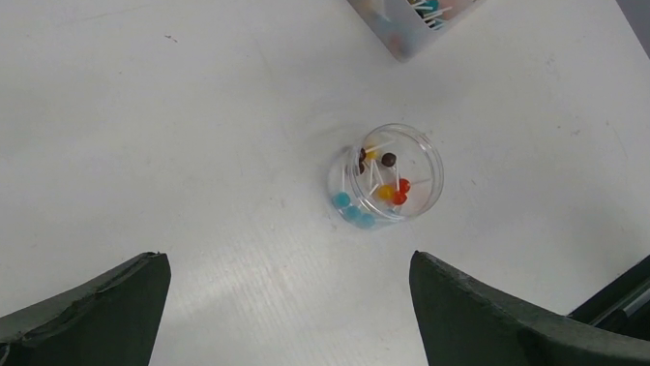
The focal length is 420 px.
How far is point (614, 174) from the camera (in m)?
0.502
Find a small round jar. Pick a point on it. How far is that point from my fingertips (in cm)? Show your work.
Where the fingertips would meet: pixel (287, 262), depth: about 14.9 cm
Small round jar: pixel (386, 177), depth: about 40.9 cm
Forward = object depth - fingertip depth = 40.9 - 14.9 = 26.0 cm
Right of the fingertips: about 9.4 cm
Down from the fingertips: about -5.0 cm
Distance = sqrt(forward^2 + right^2 + down^2) = sqrt(26.0^2 + 9.4^2 + (-5.0)^2) = 28.1 cm
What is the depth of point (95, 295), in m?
0.099
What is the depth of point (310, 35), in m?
0.426
